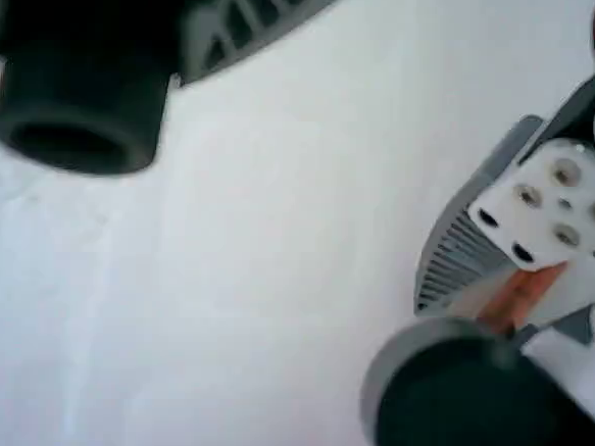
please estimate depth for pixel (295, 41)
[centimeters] 26.8
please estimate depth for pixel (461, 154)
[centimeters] 27.0
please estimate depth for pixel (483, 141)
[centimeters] 26.9
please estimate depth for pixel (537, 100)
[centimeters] 26.7
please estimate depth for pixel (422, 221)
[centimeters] 27.4
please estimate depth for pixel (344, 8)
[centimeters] 26.5
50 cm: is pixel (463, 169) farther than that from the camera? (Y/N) N
